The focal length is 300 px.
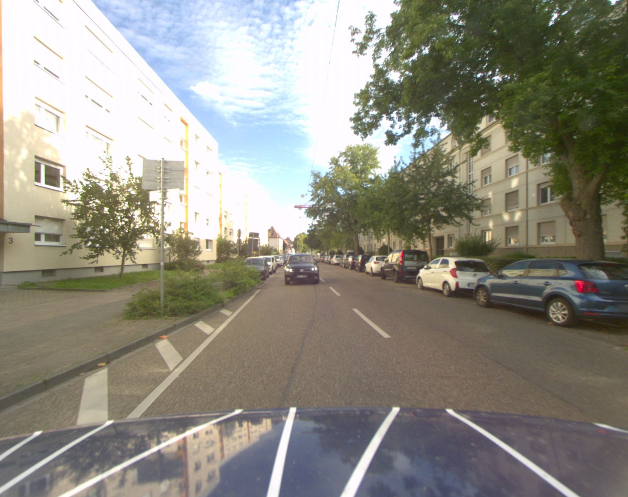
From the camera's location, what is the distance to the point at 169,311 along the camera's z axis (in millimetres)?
7149

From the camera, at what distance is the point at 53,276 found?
46.6ft

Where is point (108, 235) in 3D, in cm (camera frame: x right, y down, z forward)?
(-958, -60, 1352)

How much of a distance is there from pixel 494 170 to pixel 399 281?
20.5 metres

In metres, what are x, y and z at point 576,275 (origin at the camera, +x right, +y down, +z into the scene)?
(5.23, 0.55, 6.50)

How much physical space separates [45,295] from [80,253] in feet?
16.6

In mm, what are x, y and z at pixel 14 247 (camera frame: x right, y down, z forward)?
(-12769, -45, 12077)

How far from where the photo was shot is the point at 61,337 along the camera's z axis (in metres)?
5.71

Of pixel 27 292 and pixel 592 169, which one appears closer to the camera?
pixel 592 169

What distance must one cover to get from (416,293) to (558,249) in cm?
1654

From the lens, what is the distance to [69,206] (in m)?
12.7

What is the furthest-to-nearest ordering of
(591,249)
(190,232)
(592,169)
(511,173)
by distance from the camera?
(511,173) → (190,232) → (591,249) → (592,169)

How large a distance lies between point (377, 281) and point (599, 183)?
9.72m

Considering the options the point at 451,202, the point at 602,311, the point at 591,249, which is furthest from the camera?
the point at 451,202

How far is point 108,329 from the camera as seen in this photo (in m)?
6.45

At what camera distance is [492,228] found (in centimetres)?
3047

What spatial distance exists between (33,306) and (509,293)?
13.8 meters

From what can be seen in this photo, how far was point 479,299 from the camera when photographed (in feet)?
30.4

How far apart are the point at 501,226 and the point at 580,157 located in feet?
65.9

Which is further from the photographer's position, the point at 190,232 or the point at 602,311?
the point at 190,232

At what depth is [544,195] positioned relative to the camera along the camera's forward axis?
24.7 m

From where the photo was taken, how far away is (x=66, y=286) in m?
12.8

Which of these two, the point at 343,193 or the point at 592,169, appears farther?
the point at 343,193
